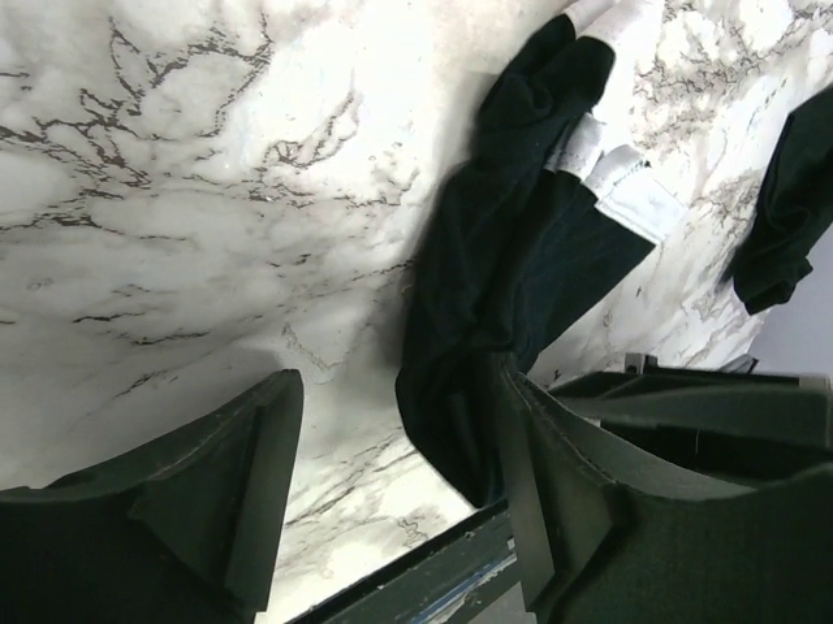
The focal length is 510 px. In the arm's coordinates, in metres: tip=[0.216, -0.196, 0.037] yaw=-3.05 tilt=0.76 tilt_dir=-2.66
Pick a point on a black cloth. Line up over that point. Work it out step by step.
Black cloth: pixel (794, 208)
Spot straight below the gripper: (347, 342)
Offset right in the picture ≈ 0.387 m
Offset up in the picture ≈ -0.052 m, after correcting for the viewing angle (in raw pixels, the point is above the landing spot)
Picture right, in the arm's axes = (cos(yaw), sin(yaw)) = (cos(-3.05), sin(-3.05)) = (-0.996, -0.091)
Picture up, in the arm's axes = (-sin(yaw), cos(yaw)) = (0.091, -0.996)
Move = offset right · picture right + offset up · picture up = 0.387 · (-0.996, -0.091) + (-0.052) · (0.091, -0.996) = (-0.390, 0.017) m
Goal = tip + move = (0.216, -0.196) + (-0.390, 0.017) = (-0.174, -0.179) m
Distance to move = √((-0.390)² + 0.017²) = 0.390 m
Lined up to begin with (within 0.02 m)? 0.390 ≥ 0.02, so no
